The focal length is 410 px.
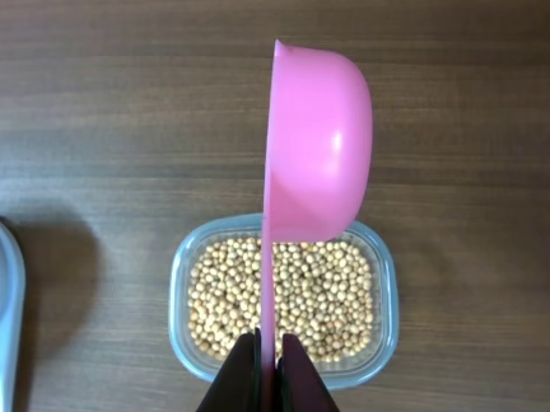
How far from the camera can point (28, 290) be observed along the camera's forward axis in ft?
1.259

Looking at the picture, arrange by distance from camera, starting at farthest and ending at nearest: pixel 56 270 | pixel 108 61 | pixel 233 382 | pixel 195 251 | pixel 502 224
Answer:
1. pixel 108 61
2. pixel 56 270
3. pixel 502 224
4. pixel 195 251
5. pixel 233 382

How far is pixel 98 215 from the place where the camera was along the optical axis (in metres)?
0.393

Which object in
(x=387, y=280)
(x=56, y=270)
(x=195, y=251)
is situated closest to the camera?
(x=387, y=280)

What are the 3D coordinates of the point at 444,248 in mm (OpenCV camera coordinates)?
(146, 37, 356)

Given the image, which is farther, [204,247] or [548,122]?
[548,122]

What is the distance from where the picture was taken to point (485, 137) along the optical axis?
37.2 cm

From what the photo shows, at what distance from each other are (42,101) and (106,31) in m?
0.100

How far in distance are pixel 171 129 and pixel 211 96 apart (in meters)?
0.052

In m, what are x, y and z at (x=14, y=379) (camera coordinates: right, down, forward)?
(-0.229, 0.153, 0.357)

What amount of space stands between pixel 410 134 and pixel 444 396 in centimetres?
22.4

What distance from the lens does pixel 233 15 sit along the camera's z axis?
0.425 metres

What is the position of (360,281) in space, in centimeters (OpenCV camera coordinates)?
(6.6, 5.8, 31.8)

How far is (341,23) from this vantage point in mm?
410

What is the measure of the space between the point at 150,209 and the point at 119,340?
0.121 m

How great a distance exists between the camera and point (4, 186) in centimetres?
40.9

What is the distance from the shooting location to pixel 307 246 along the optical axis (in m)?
0.325

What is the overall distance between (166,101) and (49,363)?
26.8 cm

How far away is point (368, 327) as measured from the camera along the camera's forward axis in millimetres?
309

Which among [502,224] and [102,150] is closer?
[502,224]

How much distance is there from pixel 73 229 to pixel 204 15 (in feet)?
0.836

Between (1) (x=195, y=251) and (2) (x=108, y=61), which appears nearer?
(1) (x=195, y=251)

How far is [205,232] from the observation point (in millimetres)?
305
